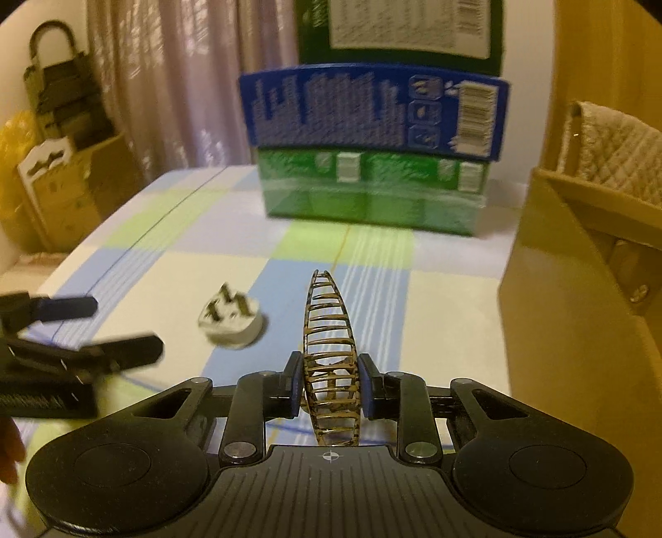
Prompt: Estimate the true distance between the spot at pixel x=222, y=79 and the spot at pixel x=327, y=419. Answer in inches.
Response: 58.2 inches

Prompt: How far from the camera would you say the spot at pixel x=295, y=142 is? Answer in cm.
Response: 31.1 centimetres

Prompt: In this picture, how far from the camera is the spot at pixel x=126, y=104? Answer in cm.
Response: 120.3 centimetres

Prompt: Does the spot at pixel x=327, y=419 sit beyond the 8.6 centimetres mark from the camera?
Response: yes

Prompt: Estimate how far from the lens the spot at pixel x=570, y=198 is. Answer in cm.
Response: 17.7 centimetres

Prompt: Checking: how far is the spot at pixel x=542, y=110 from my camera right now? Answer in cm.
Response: 39.8 centimetres

